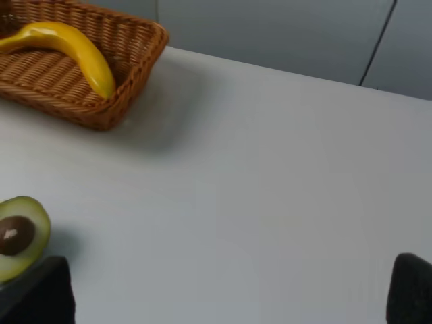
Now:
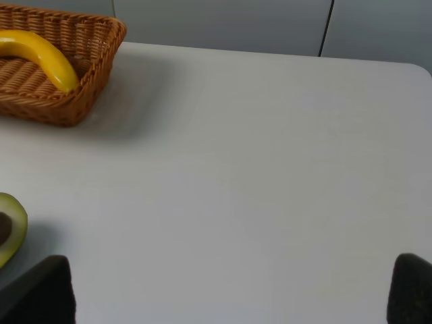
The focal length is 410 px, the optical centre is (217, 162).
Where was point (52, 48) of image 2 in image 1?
[93, 47]
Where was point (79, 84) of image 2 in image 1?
[116, 93]
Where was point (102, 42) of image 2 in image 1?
[143, 46]
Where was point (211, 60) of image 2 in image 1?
[248, 74]
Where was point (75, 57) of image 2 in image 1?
[114, 57]
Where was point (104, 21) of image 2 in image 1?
[147, 26]
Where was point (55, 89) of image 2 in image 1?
[91, 90]
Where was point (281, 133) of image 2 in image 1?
[311, 163]
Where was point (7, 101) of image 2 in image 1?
[42, 101]
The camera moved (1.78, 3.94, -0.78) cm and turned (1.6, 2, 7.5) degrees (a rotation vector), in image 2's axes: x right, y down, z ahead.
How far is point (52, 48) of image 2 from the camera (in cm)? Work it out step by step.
Same point in image 1: (93, 47)
Lens distortion: small
With the camera's turn undone = (93, 47) rotated by (-1.6, -2, -7.5) degrees = (65, 76)
Shift in y = 76 - 48 = 28 px
Pixels from centre = 76 - 162 = -86 px
Depth = (focal length · move down - pixels from centre · move ahead) / shift = (410 · 3.94 - (-86) · (-0.78)) / 28 = (1615.4 - 67.08) / 28 = 1548.32 / 28 = 55.3 cm
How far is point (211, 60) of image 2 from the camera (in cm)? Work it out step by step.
Same point in image 1: (248, 74)
Lens distortion: small
With the camera's turn undone = (248, 74) rotated by (-1.6, -2, -7.5) degrees = (223, 84)
Shift in y = 84 - 60 = 24 px
Pixels from centre = 84 - 162 = -78 px
Depth = (focal length · move down - pixels from centre · move ahead) / shift = (410 · 3.94 - (-78) · (-0.78)) / 24 = (1615.4 - 60.84) / 24 = 1554.56 / 24 = 64.8 cm
